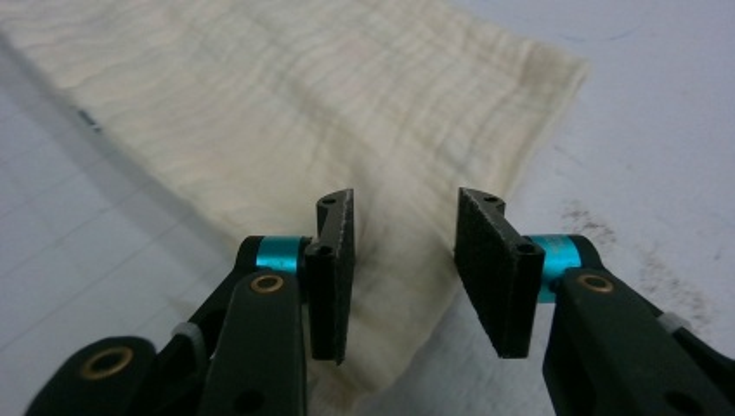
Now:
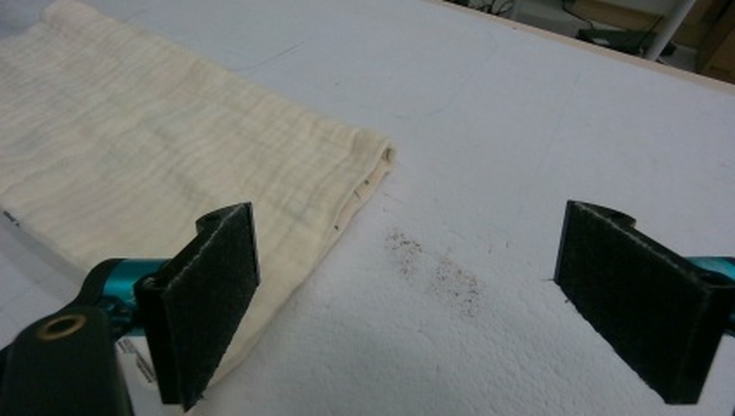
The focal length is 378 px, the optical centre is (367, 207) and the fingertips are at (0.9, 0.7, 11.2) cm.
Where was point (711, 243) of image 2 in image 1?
out of view
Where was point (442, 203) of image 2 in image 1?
[642, 173]
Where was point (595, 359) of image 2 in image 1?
out of view
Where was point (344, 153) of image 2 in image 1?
[513, 82]
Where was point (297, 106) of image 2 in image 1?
[441, 3]
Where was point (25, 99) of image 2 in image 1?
out of view
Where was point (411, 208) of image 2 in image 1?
[596, 175]
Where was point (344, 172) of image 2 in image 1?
[517, 110]
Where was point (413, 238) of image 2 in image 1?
[602, 220]
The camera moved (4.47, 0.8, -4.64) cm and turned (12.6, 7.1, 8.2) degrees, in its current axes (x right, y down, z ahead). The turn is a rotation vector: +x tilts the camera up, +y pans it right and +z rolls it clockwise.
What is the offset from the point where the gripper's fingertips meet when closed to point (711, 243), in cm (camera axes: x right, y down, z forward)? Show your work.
Match in image 1: out of view, so can't triangulate
Depth ≈ 19.1 cm
Right of the camera ≈ 17.6 cm
Down from the camera ≈ 1.8 cm
Offset = (right, down, depth) − fingertips = (17.6, 1.8, 19.1) − (0.9, 0.7, 11.2) = (16.7, 1.1, 7.9) cm
Would the fingertips close on that exact spot? no
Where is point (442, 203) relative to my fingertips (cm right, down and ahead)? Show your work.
Match in image 1: (642, 173)
Lens distortion: small
Corrected for the turn = (642, 173) rotated by (-12.6, -7.1, -8.2) degrees = (574, 223)
Parallax in x = 574 − 442 = 132 px
Pixels from centre = 574 − 367 = 207 px
Depth = (focal length × move right − pixels from centre × move ahead) ÷ parallax = (378 × 4.47 − 207 × (-4.64)) ÷ 132 = (1689.66 − (-960.48)) ÷ 132 = 2650.14 ÷ 132 = 20.1 cm
Right of the camera = (x − centre x) × depth ÷ focal length = (442 − 367) × 20.1 ÷ 378 = 4.0 cm
Down from the camera = (y − centre y) × depth ÷ focal length = (203 − 207) × 20.1 ÷ 378 = -0.2 cm
Offset = (right, down, depth) − fingertips = (4.0, -0.2, 20.1) − (0.9, 0.7, 11.2) = (3.1, -0.9, 8.9) cm
Would the fingertips close on that exact spot? no
